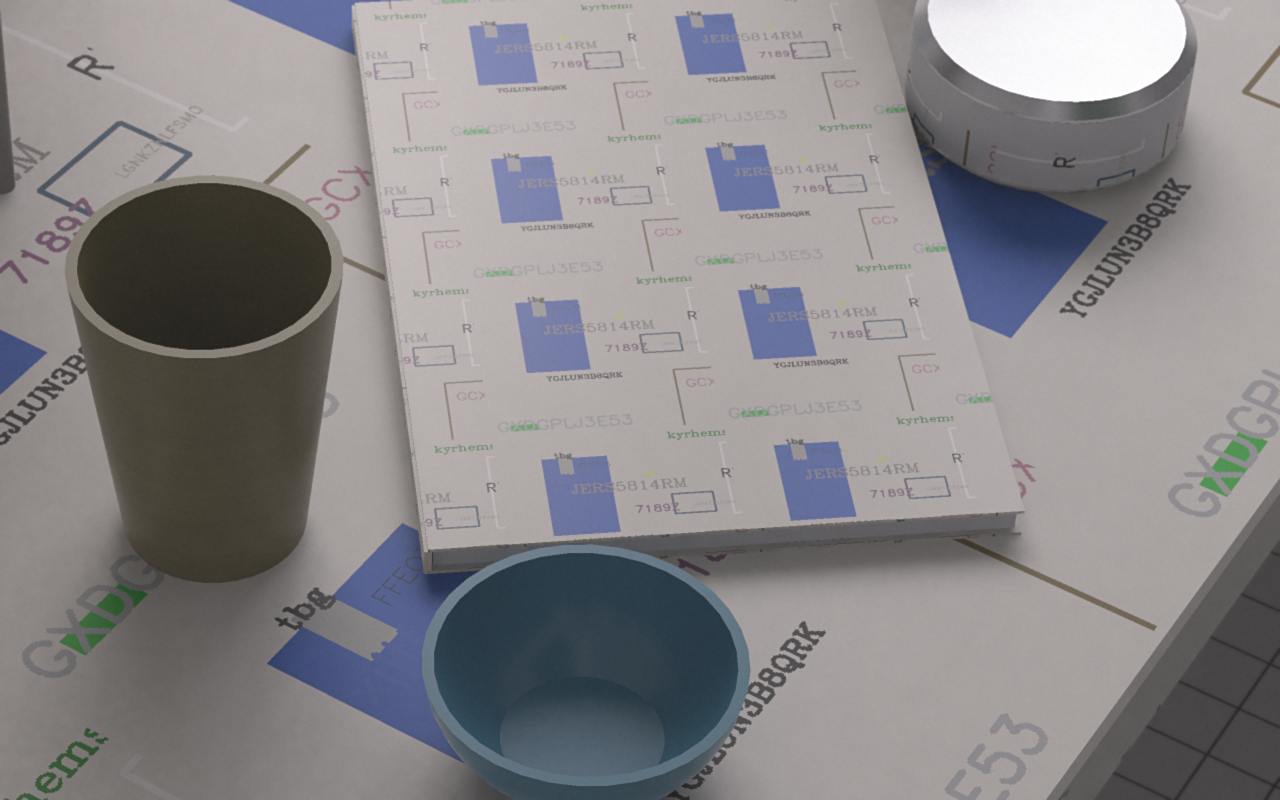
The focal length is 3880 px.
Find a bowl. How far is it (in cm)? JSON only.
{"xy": [585, 674], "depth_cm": 99.4}
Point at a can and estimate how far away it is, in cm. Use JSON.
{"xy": [1051, 87], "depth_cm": 113.0}
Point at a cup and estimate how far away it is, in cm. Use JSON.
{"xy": [208, 413], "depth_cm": 96.5}
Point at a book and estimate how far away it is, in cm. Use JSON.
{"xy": [668, 282], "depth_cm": 109.9}
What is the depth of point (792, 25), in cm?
118.9
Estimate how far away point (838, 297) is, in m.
1.098
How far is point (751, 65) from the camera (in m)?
1.173
